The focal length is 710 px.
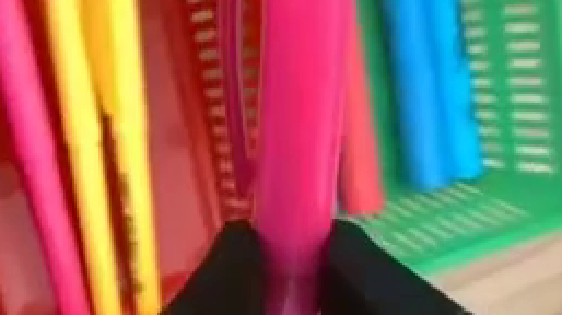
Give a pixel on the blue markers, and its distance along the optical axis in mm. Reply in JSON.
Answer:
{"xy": [423, 33], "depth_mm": 284}

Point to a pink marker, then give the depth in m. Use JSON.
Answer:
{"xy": [300, 88], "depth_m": 0.091}

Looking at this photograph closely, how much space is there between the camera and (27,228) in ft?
0.79

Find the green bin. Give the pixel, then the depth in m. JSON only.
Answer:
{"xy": [495, 22], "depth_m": 0.288}

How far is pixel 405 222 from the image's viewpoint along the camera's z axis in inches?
11.01

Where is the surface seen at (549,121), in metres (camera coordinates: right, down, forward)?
(0.103, -0.014, 0.281)

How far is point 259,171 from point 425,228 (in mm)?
188

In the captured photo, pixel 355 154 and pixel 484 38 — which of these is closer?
pixel 355 154

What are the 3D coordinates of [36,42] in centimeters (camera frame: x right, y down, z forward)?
(-7.6, -3.6, 21.5)

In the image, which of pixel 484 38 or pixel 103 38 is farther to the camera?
pixel 484 38

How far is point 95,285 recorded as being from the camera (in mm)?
236

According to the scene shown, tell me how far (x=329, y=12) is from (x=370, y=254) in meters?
0.03

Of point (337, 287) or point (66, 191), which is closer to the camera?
point (337, 287)

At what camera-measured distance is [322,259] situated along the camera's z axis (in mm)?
96

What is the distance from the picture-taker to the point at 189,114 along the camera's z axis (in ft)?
0.87

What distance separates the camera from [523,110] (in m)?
0.29

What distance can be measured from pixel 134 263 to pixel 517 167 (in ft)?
0.52

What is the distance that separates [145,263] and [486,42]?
0.16m

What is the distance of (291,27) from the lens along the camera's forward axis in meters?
0.09

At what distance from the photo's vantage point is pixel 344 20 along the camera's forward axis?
0.09m
